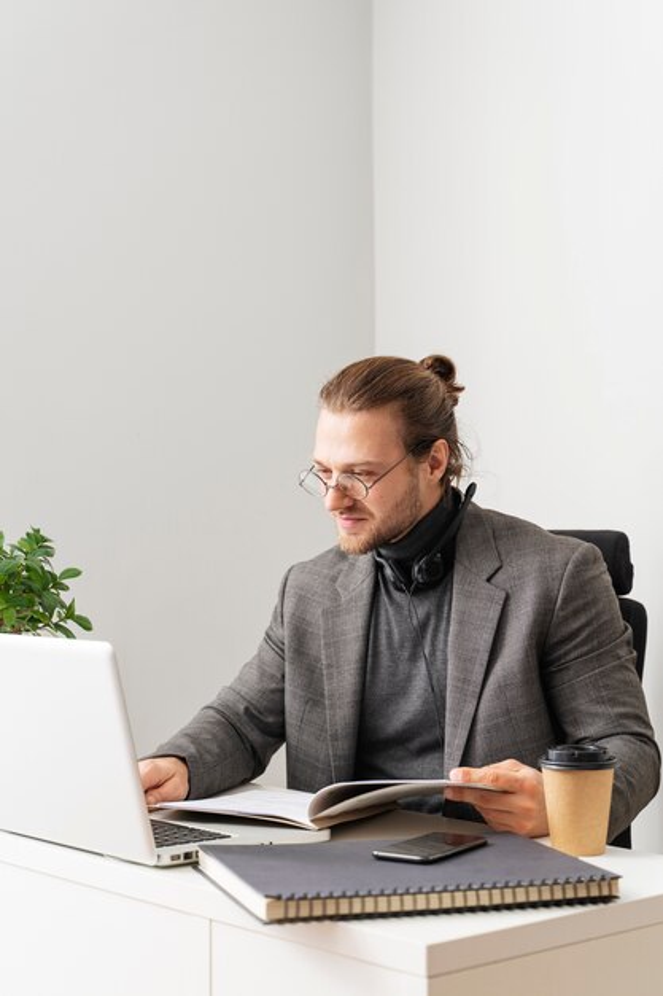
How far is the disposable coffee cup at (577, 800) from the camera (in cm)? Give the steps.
Edge pixels: (576, 744), (576, 857)
Actual size parallel to the image plane ≈ 11.3 cm
Size in the image = 857 − 744 = 113 px
Focal length ≈ 2010 px
Distance = focal length × actual size / size in the image = 2010 × 11.3 / 113 = 201.0 cm
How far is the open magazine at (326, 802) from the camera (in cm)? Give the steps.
Edge pixels: (176, 802), (497, 791)
Actual size parallel to the image plane ≈ 34.4 cm
Size in the image = √((497 − 176)² + (802 − 791)²) = 321 px
Distance = focal length × actual size / size in the image = 2010 × 34.4 / 321 = 215.4 cm
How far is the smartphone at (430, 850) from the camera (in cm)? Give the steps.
Edge pixels: (376, 859), (483, 836)
Actual size parallel to the image plane ≈ 10.5 cm
Size in the image = √((483 − 376)² + (859 − 836)²) = 109 px
Distance = focal length × actual size / size in the image = 2010 × 10.5 / 109 = 193.6 cm
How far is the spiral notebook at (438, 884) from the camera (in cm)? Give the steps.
Edge pixels: (214, 884), (610, 871)
Actual size parallel to the image plane ≈ 36.4 cm
Size in the image = √((610 − 214)² + (884 − 871)²) = 396 px
Distance = focal length × actual size / size in the image = 2010 × 36.4 / 396 = 184.8 cm
